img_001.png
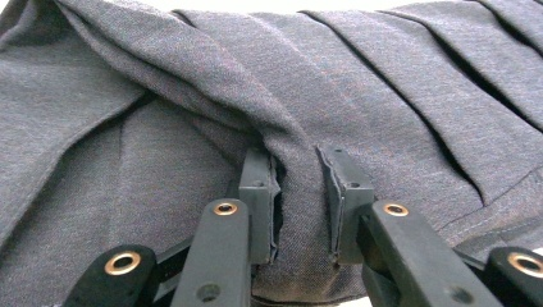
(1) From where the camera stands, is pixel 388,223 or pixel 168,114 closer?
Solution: pixel 388,223
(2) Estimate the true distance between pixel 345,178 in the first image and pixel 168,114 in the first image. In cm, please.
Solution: 8.7 cm
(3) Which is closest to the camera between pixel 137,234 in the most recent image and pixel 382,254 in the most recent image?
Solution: pixel 382,254 in the most recent image
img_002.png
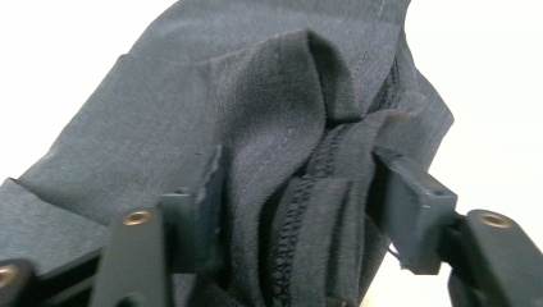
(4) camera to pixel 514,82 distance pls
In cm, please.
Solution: 17.3 cm
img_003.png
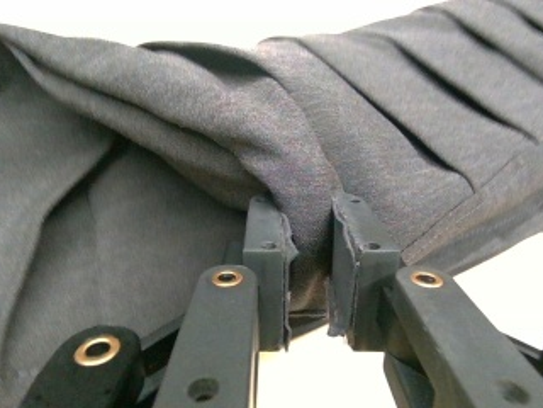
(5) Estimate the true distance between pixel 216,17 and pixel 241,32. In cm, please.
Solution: 2.8 cm
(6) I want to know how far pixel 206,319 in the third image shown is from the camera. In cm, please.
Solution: 6.1 cm
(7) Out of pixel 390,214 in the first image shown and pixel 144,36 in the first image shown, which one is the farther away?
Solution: pixel 144,36 in the first image shown
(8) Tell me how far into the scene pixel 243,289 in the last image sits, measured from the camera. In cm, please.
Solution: 6.8 cm
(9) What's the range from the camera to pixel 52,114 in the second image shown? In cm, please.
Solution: 19.2 cm
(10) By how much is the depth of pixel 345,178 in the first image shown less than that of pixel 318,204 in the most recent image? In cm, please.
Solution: 2.4 cm
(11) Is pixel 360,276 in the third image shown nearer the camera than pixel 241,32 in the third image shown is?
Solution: yes
